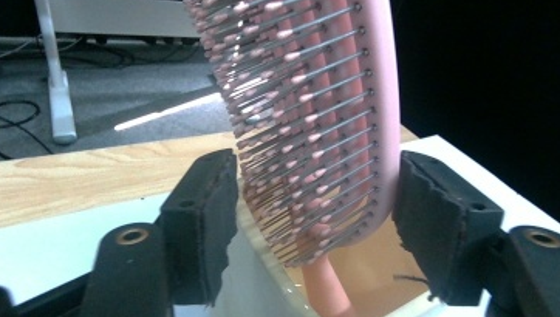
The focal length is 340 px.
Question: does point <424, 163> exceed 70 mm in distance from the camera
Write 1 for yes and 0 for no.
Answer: 1

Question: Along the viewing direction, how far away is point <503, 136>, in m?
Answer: Somewhere near 1.037 m.

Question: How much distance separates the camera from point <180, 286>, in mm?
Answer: About 74 mm from the camera.

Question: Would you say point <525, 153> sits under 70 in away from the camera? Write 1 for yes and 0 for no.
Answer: 1

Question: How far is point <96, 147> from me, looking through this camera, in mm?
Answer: It's about 1209 mm away.

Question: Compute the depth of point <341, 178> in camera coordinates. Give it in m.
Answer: Maybe 0.087 m.

